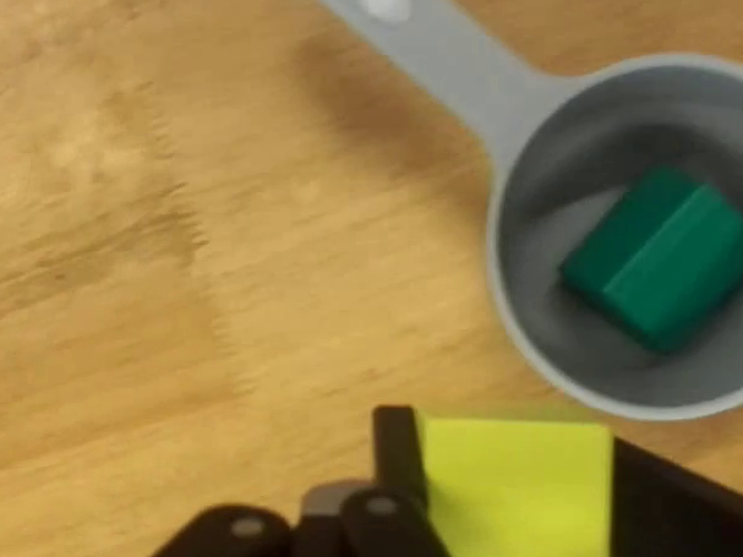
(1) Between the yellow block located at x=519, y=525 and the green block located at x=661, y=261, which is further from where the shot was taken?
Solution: the green block
